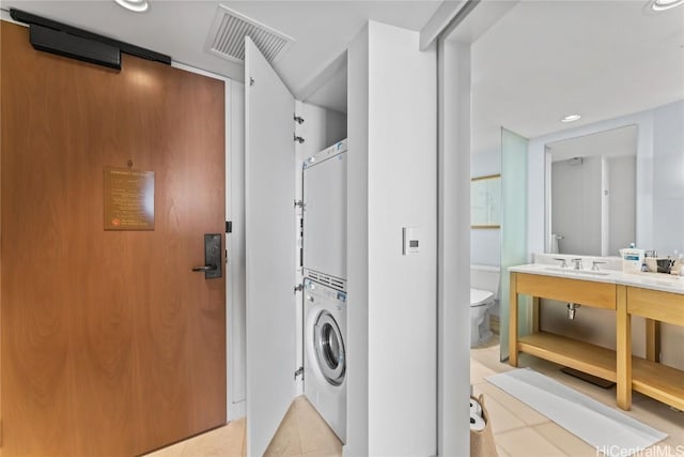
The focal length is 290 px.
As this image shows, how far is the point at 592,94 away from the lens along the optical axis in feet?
6.34

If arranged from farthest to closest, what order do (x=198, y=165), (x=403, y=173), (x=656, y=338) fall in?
1. (x=656, y=338)
2. (x=198, y=165)
3. (x=403, y=173)

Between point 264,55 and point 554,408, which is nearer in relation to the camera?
point 264,55

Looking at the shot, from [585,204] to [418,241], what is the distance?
86.0 inches

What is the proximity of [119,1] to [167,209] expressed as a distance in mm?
920

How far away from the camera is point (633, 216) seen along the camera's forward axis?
7.34 ft

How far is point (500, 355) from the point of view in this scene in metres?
2.63

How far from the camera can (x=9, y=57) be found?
4.10ft

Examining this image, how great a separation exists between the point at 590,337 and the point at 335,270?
249 centimetres

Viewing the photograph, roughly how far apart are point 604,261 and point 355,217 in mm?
2379

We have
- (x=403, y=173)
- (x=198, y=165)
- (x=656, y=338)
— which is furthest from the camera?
(x=656, y=338)

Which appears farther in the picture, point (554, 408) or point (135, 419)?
point (554, 408)

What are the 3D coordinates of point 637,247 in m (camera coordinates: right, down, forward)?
(2.29, 0.15, 2.21)

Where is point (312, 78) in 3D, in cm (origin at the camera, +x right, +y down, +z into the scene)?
(-18, -90, 171)

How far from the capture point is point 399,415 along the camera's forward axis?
1276mm

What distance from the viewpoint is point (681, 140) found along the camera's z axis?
2.01 metres

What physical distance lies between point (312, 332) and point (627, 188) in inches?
106

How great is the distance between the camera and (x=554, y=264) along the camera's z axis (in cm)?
267

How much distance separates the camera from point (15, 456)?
4.09 feet

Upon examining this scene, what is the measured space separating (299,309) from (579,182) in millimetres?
2686

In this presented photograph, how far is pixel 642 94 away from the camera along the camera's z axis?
6.31 feet

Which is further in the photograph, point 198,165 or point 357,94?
point 198,165

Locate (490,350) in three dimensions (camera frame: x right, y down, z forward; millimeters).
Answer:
(1474, 1213, 2840)
